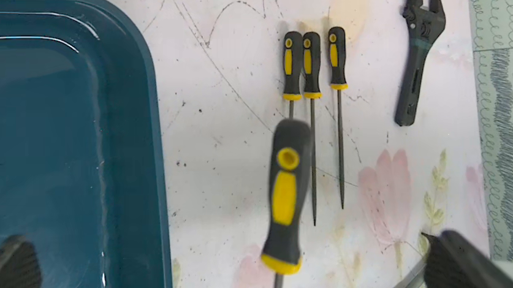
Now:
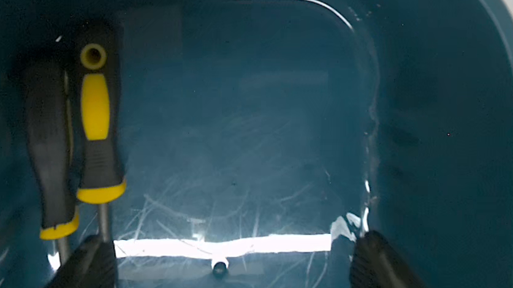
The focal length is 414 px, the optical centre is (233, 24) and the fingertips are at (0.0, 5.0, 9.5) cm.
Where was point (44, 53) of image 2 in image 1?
out of view
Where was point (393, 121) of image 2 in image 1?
[109, 109]
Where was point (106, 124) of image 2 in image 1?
out of view
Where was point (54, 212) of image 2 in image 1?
out of view
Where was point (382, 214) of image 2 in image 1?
[108, 170]
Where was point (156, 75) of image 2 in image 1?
out of view
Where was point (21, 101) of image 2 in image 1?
out of view
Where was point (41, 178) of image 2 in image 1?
out of view
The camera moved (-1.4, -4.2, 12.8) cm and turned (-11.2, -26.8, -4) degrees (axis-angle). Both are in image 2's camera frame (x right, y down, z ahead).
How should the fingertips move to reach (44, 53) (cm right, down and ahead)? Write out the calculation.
Match in image 1: out of view, so can't triangulate
Depth by eye: about 14.0 cm
Right of the camera = (x - centre x) * depth / focal length = (44 - 233) * 14.0 / 414 = -6.4 cm
Down from the camera = (y - centre y) * depth / focal length = (53 - 24) * 14.0 / 414 = 1.0 cm
From the fingertips = (right, down, depth) - fingertips = (-6.4, 1.0, 14.0) - (0.0, 5.0, 9.5) = (-6.4, -4.0, 4.5) cm
If I closed now, would that point be between the fingertips? no
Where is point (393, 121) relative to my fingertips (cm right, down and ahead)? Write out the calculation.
Match in image 1: (109, 109)
Lens distortion: small
Corrected for the turn = (109, 109) rotated by (11.2, 26.8, 4) degrees = (305, 23)
Shift in y = 23 - 121 = -98 px
Pixels from centre = 23 - 24 = -1 px
Depth = (focal length * move down - pixels from centre * move ahead) / shift = (414 * (-4.2) - (-1) * 12.8) / (-98) = (-1738.8 - (-12.8)) / (-98) = -1726 / (-98) = 17.6 cm
Right of the camera: about 6.9 cm
Down from the camera: about 3.9 cm
From the fingertips = (right, down, depth) - fingertips = (6.9, 3.9, 17.6) - (0.0, 5.0, 9.5) = (6.9, -1.1, 8.1) cm
If I closed now, would that point be between the fingertips? no
